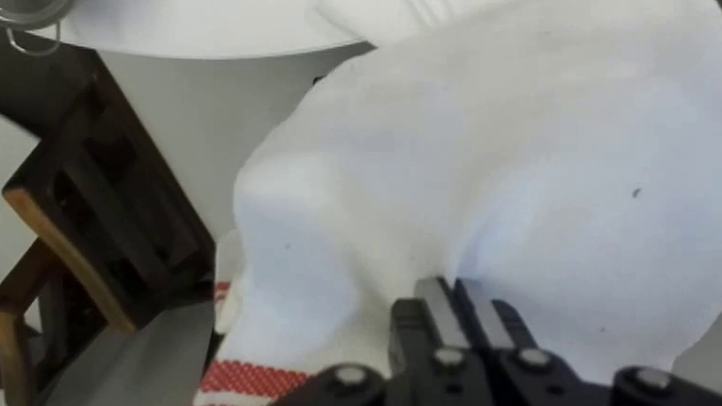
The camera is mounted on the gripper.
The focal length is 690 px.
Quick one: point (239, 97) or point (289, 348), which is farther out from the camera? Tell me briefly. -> Point (239, 97), I'd say.
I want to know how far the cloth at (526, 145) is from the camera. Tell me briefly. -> That's 18.2 cm.
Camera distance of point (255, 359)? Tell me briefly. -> 18.1 cm.
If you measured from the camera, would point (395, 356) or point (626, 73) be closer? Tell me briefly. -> Point (395, 356) is closer.
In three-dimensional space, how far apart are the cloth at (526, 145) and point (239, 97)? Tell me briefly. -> Around 65.5 cm.
